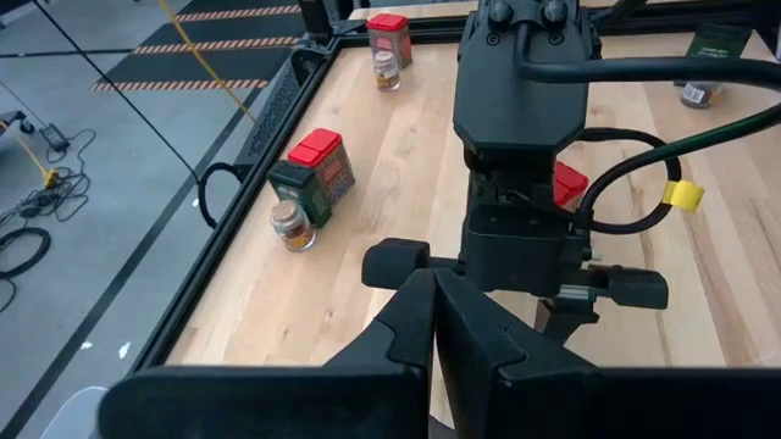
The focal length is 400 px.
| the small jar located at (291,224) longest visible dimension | 7 centimetres |
